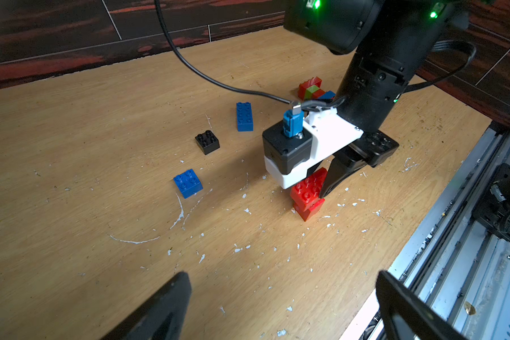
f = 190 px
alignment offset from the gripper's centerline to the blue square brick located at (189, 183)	Left: 140 mm; down: 64 mm
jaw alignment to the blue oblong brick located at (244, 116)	Left: 68 mm; up: 4 mm
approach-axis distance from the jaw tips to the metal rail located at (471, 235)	187 mm
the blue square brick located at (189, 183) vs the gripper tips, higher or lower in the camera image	Higher
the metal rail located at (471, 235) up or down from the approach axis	Down
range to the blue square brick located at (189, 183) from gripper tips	252 mm
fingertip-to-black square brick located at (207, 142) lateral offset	Left: 127 mm
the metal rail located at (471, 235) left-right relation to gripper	Right
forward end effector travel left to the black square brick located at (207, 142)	269 mm
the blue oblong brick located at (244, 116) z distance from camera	396 mm
